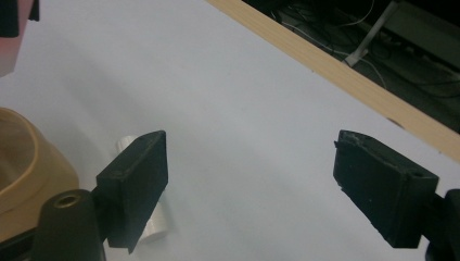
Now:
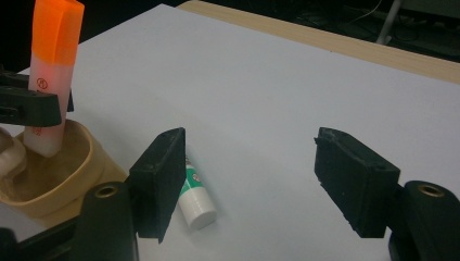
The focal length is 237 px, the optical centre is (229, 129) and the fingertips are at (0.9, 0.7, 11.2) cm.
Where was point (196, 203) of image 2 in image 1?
[150, 221]
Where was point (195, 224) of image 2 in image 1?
[145, 241]
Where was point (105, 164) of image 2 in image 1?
[53, 170]
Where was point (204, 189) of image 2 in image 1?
[160, 205]
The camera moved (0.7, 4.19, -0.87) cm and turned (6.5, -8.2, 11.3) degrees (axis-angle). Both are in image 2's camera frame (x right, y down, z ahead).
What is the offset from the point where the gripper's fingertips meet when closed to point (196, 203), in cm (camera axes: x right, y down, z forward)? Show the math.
In image 1: (150, 221)
Lens distortion: small
With the camera's turn undone = (150, 221) rotated by (-6.5, 8.2, -11.3) degrees = (205, 261)
Disparity in y = 261 - 203 = 58 px
Pixels from centre = 261 - 129 = 132 px
Depth = (focal length · move down - pixels from centre · move ahead) / disparity = (237 · 4.19 - 132 · (-0.87)) / 58 = (993.03 - (-114.84)) / 58 = 1107.87 / 58 = 19.1 cm
Right of the camera = (x - centre x) · depth / focal length = (196 - 229) · 19.1 / 237 = -2.7 cm
Down from the camera = (y - centre y) · depth / focal length = (203 - 129) · 19.1 / 237 = 6.0 cm
From the fingertips = (right, down, depth) - fingertips = (-2.7, 6.0, 19.1) - (0.9, 0.7, 11.2) = (-3.6, 5.3, 7.9) cm
Between the fingers? no
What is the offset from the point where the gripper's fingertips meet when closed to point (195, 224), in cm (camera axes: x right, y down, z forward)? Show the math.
In image 1: (145, 241)
Lens distortion: small
With the camera's turn undone = (145, 241) rotated by (-6.5, 8.2, -11.3) degrees = (204, 283)
Disparity in y = 283 - 224 = 59 px
Pixels from centre = 283 - 129 = 154 px
Depth = (focal length · move down - pixels from centre · move ahead) / disparity = (237 · 4.19 - 154 · (-0.87)) / 59 = (993.03 - (-133.98)) / 59 = 1127.01 / 59 = 19.1 cm
Right of the camera = (x - centre x) · depth / focal length = (195 - 229) · 19.1 / 237 = -2.7 cm
Down from the camera = (y - centre y) · depth / focal length = (224 - 129) · 19.1 / 237 = 7.7 cm
From the fingertips = (right, down, depth) - fingertips = (-2.7, 7.7, 19.1) - (0.9, 0.7, 11.2) = (-3.6, 7.0, 7.9) cm
Between the fingers? no
